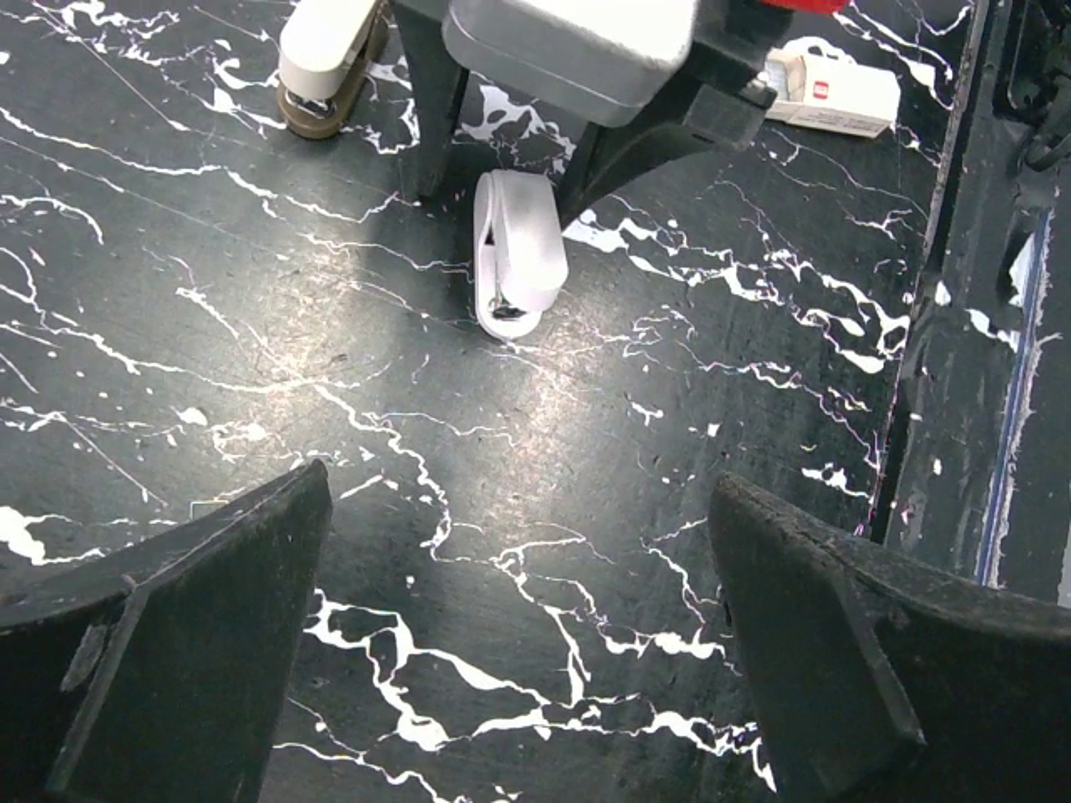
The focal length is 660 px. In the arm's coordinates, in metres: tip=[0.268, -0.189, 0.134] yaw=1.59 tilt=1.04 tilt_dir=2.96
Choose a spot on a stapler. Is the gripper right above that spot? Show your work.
Stapler: at (332, 37)
Spot straight below the gripper: (425, 493)
Error right in the image ≈ -0.045 m
Error up in the image ≈ 0.160 m
Image right, in the arm's axes = (cos(yaw), sin(yaw)) = (cos(1.59), sin(1.59)) = (-0.019, 1.000)
Image up, in the arm's axes = (-sin(yaw), cos(yaw)) = (-1.000, -0.019)
Move = error right × image right + error up × image up = -0.045 × (-0.019, 1.000) + 0.160 × (-1.000, -0.019) = (-0.159, -0.048) m
Target = tip + move = (0.268, -0.189) + (-0.159, -0.048) = (0.109, -0.237) m
Distance to move = √((-0.159)² + (-0.048)²) = 0.166 m
Lined up (within 0.02 m)? 0.166 ≥ 0.02, so no
